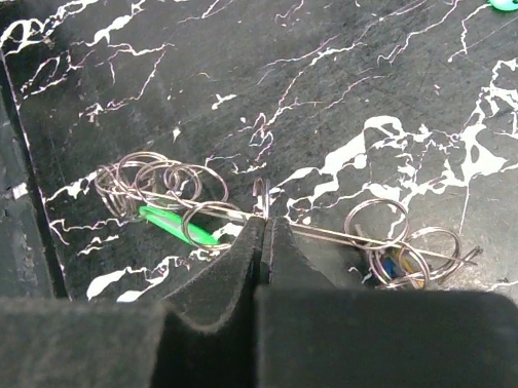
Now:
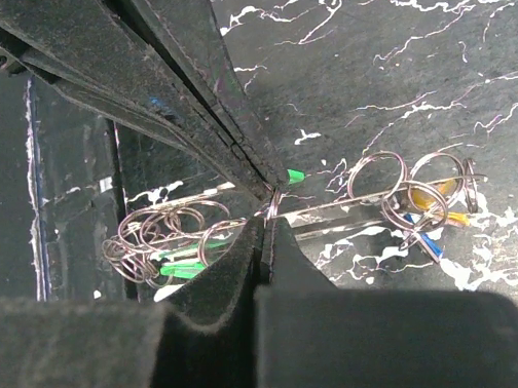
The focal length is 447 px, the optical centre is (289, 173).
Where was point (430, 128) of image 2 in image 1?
[337, 69]
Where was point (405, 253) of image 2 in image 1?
[336, 186]
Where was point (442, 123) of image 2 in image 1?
[348, 63]
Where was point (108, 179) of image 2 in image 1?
[22, 185]
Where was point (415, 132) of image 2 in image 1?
[325, 75]
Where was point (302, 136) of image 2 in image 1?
[218, 100]
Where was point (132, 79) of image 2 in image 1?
moved
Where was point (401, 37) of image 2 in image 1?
out of view
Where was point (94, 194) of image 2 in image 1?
[7, 203]
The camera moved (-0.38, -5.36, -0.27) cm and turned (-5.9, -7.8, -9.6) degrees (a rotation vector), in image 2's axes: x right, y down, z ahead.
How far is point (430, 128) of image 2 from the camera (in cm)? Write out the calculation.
Same point in image 1: (337, 69)
Lens distortion: small
Corrected for the turn = (337, 69) rotated by (5.9, 7.8, 9.6) degrees = (424, 31)
Shift in y = 31 - 128 = -97 px
Pixels from centre = 31 - 173 = -142 px
Depth = (focal length * move down - pixels from centre * move ahead) / shift = (447 * (-5.36) - (-142) * (-0.27)) / (-97) = (-2395.92 - 38.34) / (-97) = -2434.26 / (-97) = 25.1 cm
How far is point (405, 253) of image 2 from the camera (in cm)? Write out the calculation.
Same point in image 1: (336, 186)
Lens distortion: small
Corrected for the turn = (336, 186) rotated by (5.9, 7.8, 9.6) degrees = (400, 153)
Shift in y = 153 - 253 = -100 px
Pixels from centre = 153 - 173 = -20 px
Depth = (focal length * move down - pixels from centre * move ahead) / shift = (447 * (-5.36) - (-20) * (-0.27)) / (-100) = (-2395.92 - 5.4) / (-100) = -2401.32 / (-100) = 24.0 cm
